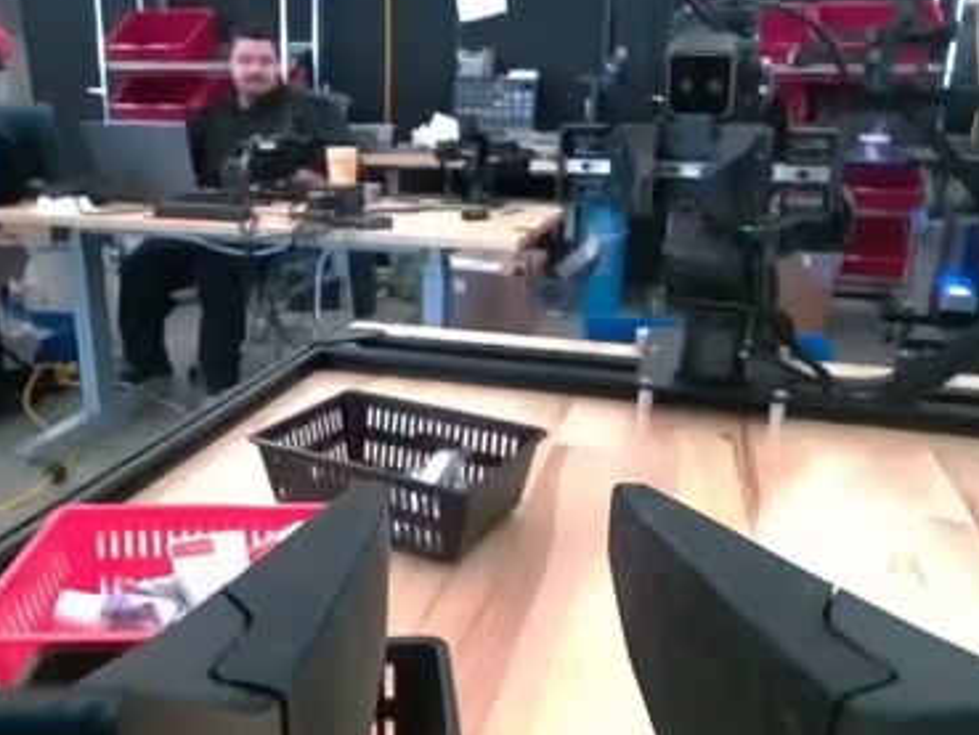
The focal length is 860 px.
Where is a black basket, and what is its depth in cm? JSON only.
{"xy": [362, 436], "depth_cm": 61.4}
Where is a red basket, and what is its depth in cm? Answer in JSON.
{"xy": [96, 545], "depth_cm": 42.7}
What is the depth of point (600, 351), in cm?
89.2
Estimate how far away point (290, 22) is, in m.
4.61
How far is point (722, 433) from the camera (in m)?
0.68
